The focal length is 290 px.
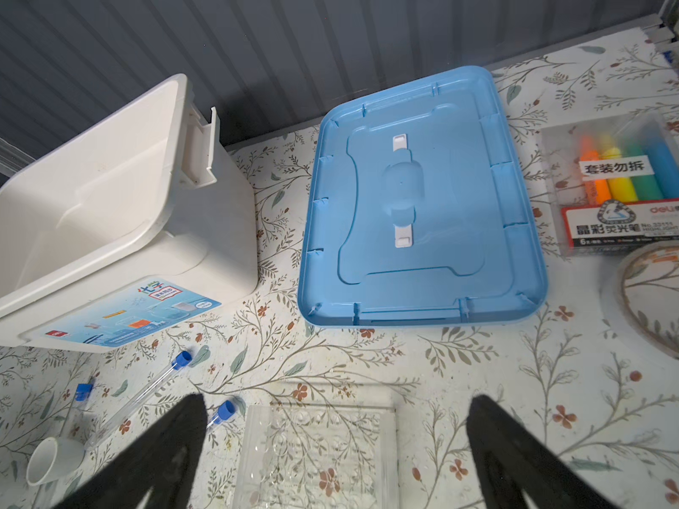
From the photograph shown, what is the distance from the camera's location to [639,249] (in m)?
0.225

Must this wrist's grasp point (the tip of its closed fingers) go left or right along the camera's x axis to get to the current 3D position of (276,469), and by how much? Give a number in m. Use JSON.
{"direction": "left", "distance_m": 0.057}

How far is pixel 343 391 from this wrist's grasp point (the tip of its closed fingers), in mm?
203

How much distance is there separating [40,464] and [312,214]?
42.7cm

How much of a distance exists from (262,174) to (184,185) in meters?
0.223

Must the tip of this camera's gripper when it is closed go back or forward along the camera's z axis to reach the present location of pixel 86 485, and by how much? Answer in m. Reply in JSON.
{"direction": "back", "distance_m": 0.035}

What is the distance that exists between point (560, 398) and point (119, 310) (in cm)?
42.7

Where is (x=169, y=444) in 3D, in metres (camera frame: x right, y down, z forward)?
(-0.043, 0.045, 0.073)

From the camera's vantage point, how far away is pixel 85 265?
22.6cm

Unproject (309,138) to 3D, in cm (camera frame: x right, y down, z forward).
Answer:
(-5.0, -18.1, 46.9)

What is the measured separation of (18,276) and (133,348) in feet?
0.545

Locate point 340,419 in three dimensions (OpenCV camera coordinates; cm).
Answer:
(0.1, 14.5, 27.2)

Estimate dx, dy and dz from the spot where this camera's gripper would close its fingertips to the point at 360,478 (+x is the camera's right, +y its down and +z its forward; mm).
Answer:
(19, 130, 151)

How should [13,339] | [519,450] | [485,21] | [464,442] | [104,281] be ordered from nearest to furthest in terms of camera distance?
[519,450], [464,442], [104,281], [13,339], [485,21]

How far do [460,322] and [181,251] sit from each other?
26.2 centimetres

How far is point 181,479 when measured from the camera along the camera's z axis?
81 millimetres

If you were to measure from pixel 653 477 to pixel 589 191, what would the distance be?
20.9 centimetres

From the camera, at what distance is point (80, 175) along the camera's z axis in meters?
0.403

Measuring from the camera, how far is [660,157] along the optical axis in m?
0.253

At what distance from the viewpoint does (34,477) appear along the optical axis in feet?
1.082

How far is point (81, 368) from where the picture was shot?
1.413 ft

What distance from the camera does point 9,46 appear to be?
0.442m

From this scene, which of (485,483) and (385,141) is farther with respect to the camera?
(385,141)

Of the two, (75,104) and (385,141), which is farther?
(75,104)

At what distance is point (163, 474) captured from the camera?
0.238 feet

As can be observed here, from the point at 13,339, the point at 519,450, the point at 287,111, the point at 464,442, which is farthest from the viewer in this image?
the point at 287,111

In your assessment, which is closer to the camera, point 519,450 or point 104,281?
point 519,450
